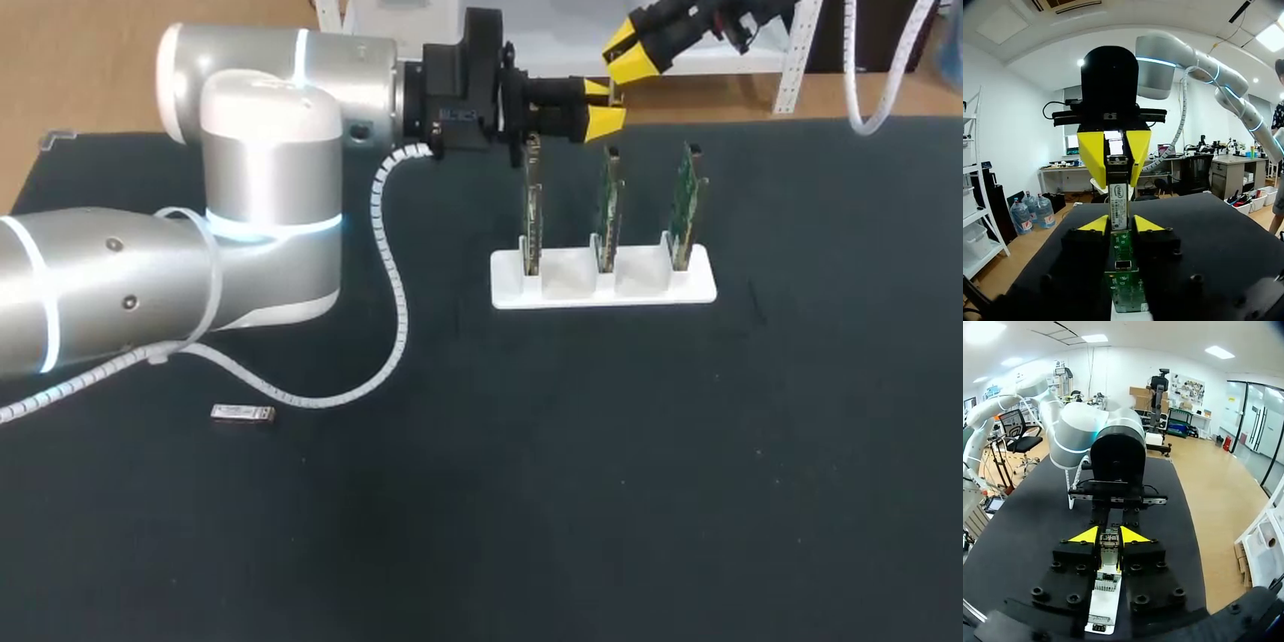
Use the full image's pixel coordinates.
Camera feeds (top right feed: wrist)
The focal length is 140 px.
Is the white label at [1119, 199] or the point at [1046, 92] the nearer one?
white label at [1119, 199]

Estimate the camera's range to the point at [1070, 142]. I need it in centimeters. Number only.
336.0

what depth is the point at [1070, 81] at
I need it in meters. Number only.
2.621

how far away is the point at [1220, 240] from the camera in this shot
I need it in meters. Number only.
0.270

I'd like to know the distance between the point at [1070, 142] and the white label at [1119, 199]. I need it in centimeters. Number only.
356.4

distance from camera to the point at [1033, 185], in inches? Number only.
89.0

